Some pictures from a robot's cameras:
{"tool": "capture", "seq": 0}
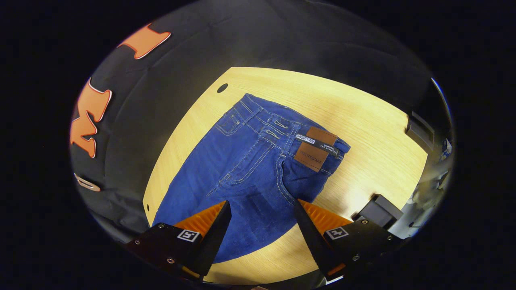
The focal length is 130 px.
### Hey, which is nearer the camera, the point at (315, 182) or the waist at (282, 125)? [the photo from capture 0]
the point at (315, 182)

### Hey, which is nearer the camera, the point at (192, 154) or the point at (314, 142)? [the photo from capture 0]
the point at (314, 142)

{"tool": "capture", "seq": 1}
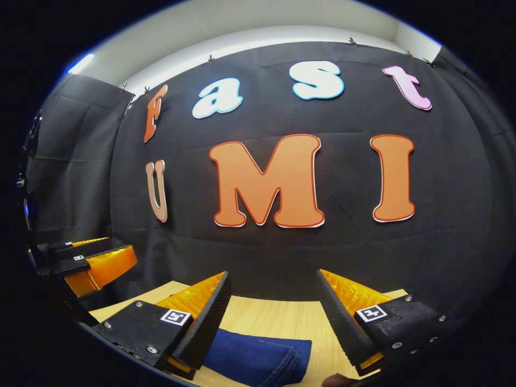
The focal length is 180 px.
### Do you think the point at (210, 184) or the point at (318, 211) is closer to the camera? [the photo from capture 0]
the point at (318, 211)

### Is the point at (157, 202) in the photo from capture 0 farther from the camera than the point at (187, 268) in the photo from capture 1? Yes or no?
no

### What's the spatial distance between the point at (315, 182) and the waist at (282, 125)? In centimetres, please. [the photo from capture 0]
12 cm

